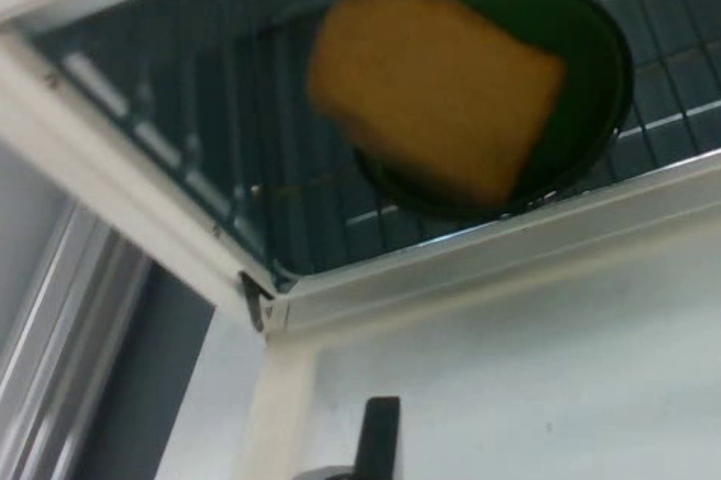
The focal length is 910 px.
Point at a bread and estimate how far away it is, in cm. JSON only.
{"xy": [427, 85], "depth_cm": 50.5}
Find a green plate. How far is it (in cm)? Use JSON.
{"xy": [546, 15], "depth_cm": 51.9}
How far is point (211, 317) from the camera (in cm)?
63.4
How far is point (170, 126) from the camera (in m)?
0.48
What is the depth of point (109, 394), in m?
0.76
